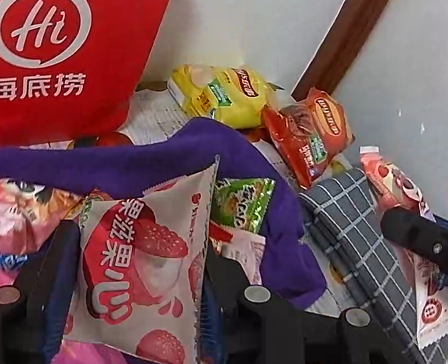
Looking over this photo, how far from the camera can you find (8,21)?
199 mm

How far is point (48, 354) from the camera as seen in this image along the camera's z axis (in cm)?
6.7

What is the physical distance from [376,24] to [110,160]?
58.9 cm

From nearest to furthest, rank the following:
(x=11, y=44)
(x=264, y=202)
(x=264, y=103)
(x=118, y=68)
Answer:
(x=11, y=44), (x=118, y=68), (x=264, y=202), (x=264, y=103)

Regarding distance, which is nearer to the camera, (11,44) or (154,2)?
(11,44)

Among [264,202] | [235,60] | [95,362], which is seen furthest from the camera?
[235,60]

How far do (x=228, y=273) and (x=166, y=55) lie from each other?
1.461 ft

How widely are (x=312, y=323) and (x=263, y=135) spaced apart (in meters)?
0.461

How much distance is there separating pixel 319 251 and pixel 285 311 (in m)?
0.356

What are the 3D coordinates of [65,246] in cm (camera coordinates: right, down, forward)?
(-4.6, 2.0, 9.3)

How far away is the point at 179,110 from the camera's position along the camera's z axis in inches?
19.06

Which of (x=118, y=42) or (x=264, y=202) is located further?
(x=264, y=202)

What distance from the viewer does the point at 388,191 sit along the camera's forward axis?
0.598ft

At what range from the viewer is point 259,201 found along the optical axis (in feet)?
1.197

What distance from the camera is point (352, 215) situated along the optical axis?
1.473ft

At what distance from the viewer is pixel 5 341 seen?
59 mm

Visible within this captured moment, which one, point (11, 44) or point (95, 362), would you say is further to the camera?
point (11, 44)

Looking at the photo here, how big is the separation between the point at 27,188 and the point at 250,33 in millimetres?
446

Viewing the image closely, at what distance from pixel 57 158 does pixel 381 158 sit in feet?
0.895

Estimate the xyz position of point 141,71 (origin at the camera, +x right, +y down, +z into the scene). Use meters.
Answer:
(-0.082, -0.111, 0.328)

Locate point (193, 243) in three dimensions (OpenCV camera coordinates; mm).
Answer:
(-8, 18, 99)

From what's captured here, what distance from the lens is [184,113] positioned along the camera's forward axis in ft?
1.584

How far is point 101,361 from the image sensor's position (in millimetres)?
193
